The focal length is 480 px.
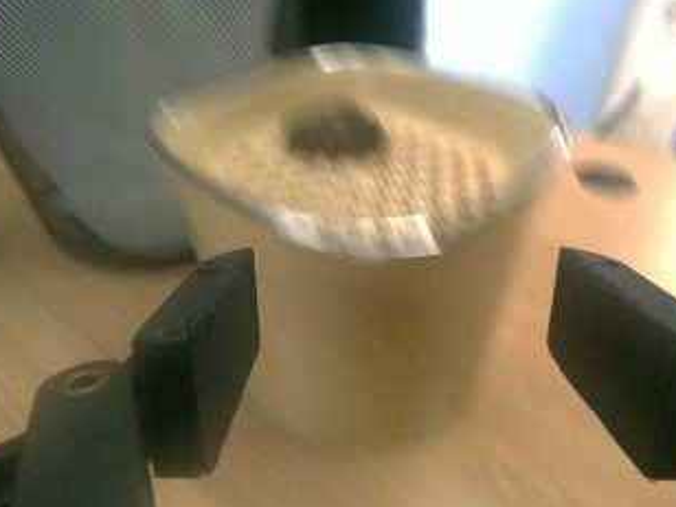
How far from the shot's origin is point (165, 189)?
1.000ft

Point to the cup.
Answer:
(356, 224)

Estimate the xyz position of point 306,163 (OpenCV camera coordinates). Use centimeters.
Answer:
(-1.4, -4.1, 22.0)

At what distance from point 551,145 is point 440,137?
5.5cm

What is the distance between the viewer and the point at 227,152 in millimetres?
216

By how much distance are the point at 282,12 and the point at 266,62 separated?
3.0cm

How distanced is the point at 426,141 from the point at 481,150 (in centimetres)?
2.7

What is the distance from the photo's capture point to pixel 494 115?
0.216m

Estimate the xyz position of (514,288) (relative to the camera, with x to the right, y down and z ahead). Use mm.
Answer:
(118, 23, 313)

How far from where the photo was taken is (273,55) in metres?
0.286

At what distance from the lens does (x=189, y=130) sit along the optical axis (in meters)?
0.206

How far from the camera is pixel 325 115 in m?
0.239

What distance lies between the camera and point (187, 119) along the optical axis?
0.207 m

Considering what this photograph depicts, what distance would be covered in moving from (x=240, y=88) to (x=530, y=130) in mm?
134

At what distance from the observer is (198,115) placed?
0.211 metres
